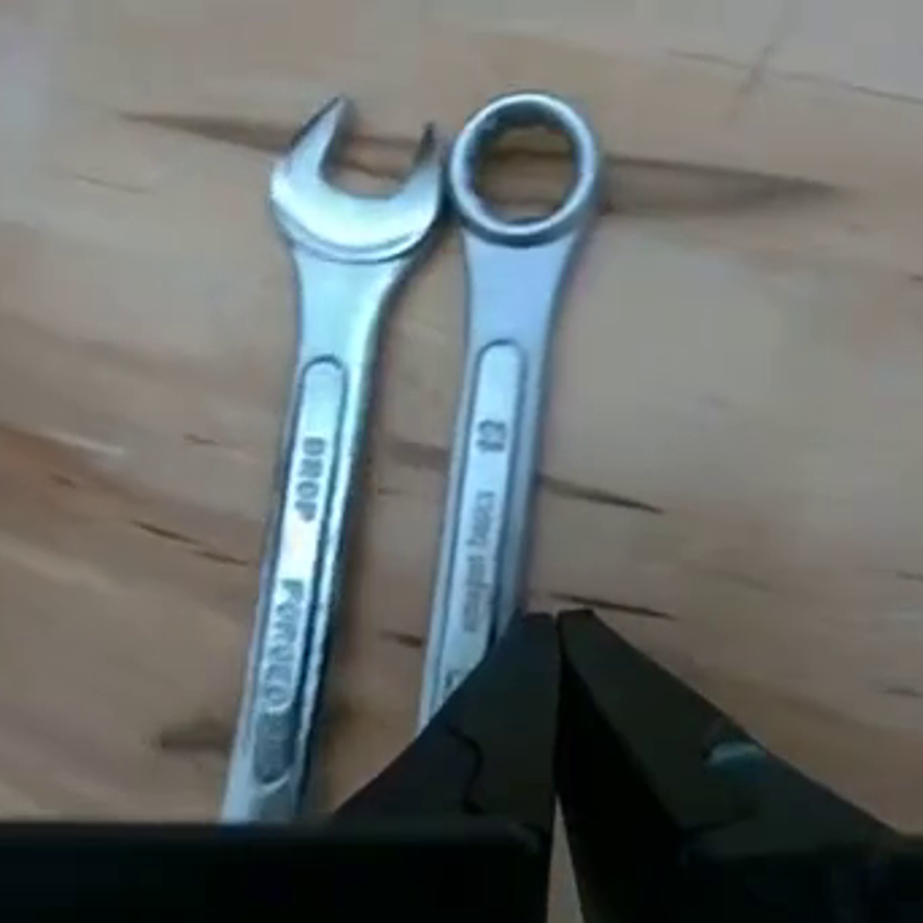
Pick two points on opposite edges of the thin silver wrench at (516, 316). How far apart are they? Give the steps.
Physical size ≈ 6.1 cm
Edge pixels: (500, 631), (529, 92)
Size in pixels = √((529 − 500)² + (631 − 92)²) = 540 px
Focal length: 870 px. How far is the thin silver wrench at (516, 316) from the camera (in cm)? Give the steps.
Distance = focal length × physical size ÷ size in pixels = 870 × 6.1 ÷ 540 = 9.8 cm
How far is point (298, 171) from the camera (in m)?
0.105
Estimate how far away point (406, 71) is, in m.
0.107
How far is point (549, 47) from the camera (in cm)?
10.4
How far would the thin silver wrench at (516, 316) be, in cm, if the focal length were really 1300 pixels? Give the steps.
Distance = focal length × physical size ÷ size in pixels = 1300 × 6.1 ÷ 540 = 14.7 cm
